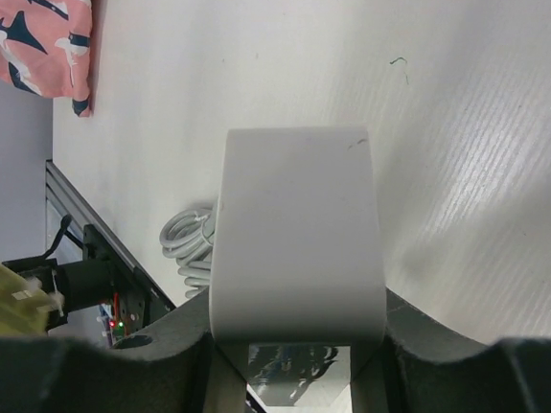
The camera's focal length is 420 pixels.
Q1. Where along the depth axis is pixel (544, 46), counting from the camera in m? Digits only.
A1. 0.177

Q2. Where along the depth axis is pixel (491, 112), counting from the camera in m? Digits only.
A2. 0.197

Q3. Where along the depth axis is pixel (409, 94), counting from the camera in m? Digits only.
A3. 0.229

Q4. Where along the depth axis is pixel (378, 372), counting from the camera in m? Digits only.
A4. 0.077

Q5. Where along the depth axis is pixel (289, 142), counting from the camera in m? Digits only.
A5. 0.087

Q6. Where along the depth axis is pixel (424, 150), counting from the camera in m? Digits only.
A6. 0.226

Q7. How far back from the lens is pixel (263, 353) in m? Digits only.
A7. 0.079

